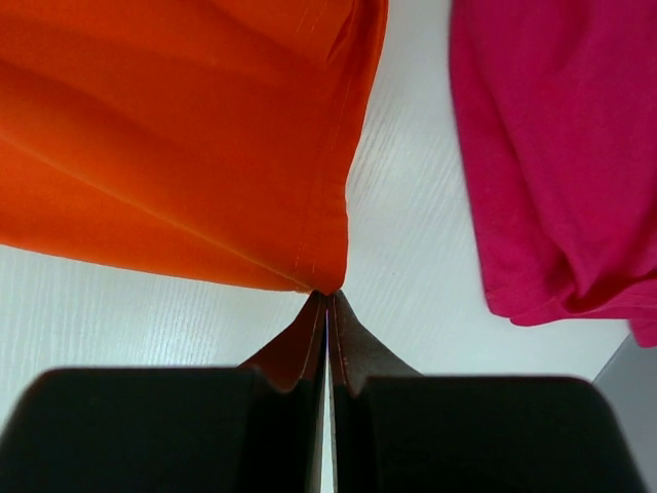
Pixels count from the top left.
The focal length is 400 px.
please estimate depth for point (517, 454)
I need it in mm.
29
What depth does the camera see point (580, 318) at? I need it in mm.
269
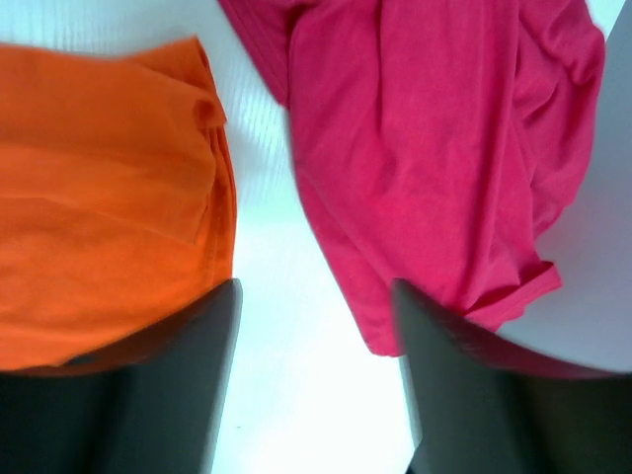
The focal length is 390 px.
please estimate depth for point (126, 92)
I need it in mm.
172
What depth does the camera see point (313, 264) at? I need it in mm.
272
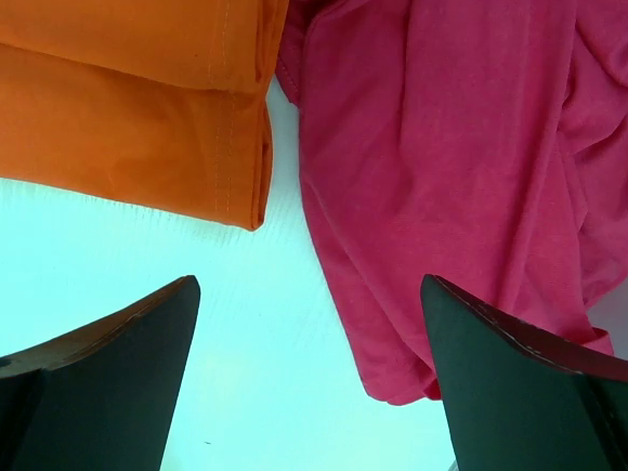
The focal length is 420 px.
please estimate depth for point (468, 327)
I need it in mm.
106
What depth does the camera see point (203, 203) at? I need it in mm.
202
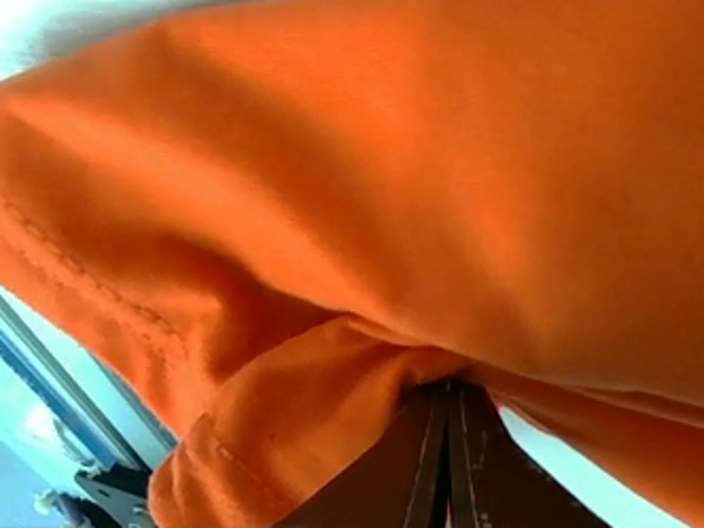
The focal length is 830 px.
please estimate depth for point (329, 227)
I need it in mm.
121
What depth does the camera see point (414, 378) at? I need it in mm.
131
